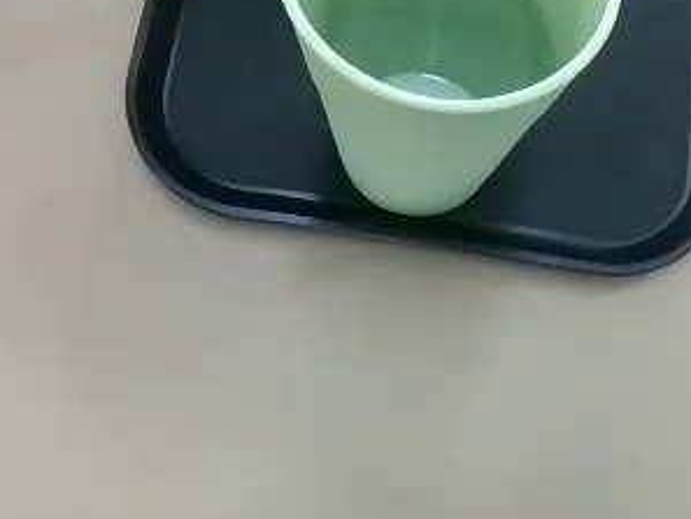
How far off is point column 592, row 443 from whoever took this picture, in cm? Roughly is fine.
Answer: Roughly 34 cm
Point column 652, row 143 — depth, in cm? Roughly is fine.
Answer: Roughly 36 cm
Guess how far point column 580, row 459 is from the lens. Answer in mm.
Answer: Roughly 338 mm
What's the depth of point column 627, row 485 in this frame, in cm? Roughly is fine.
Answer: Roughly 33 cm
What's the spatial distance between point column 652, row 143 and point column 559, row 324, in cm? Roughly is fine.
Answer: Roughly 9 cm
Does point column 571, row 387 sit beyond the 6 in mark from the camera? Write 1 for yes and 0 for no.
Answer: 1
